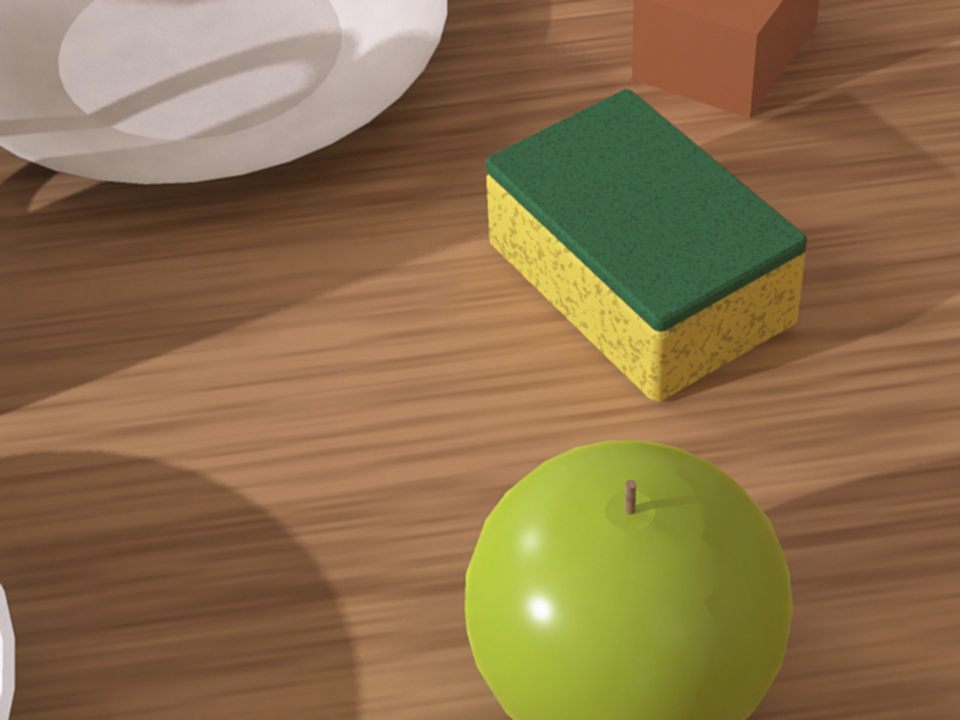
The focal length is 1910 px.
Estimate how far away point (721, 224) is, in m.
0.571
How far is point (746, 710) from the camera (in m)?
0.463
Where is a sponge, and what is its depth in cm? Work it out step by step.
Position in the image: (645, 242)
Edge pixels: (538, 132), (757, 345)
Apparent size = sqrt((757 - 538)**2 + (345 - 132)**2) = 305 px
Physical size ~ 9.6 cm
Depth = focal length * physical size / apparent size = 1910 * 9.6 / 305 = 60.1 cm
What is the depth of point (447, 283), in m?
0.612
